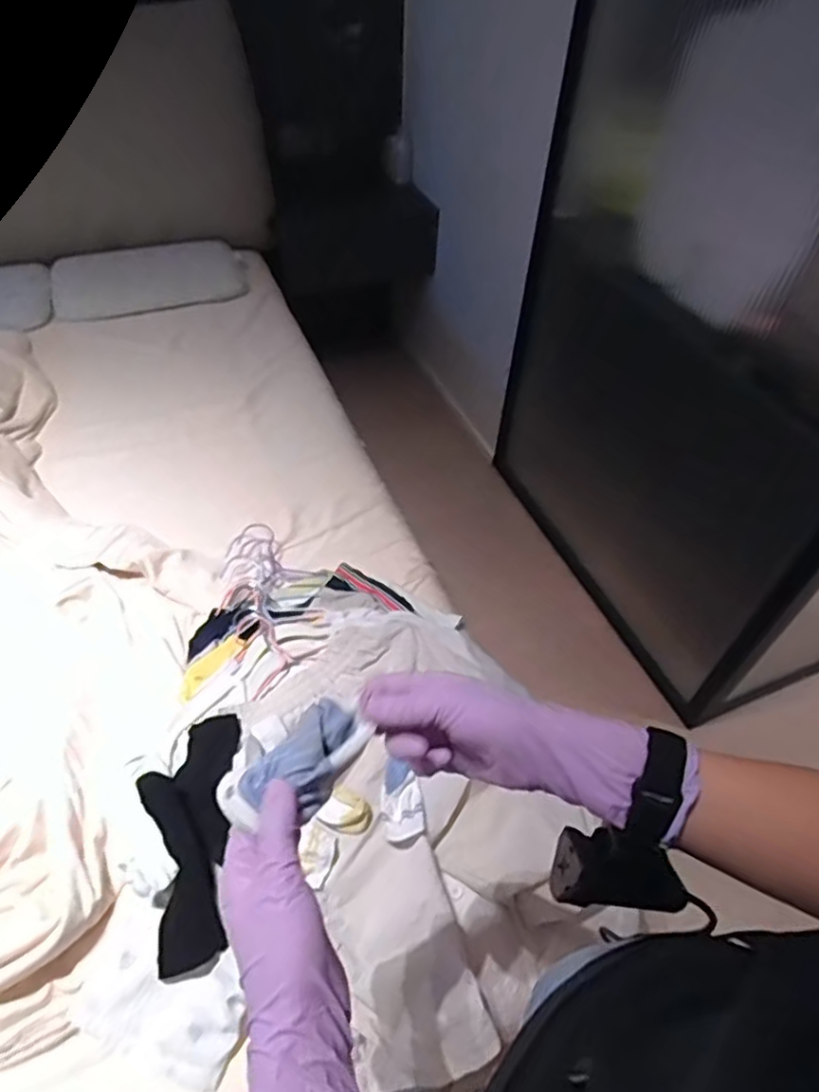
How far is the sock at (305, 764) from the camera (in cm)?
38.6
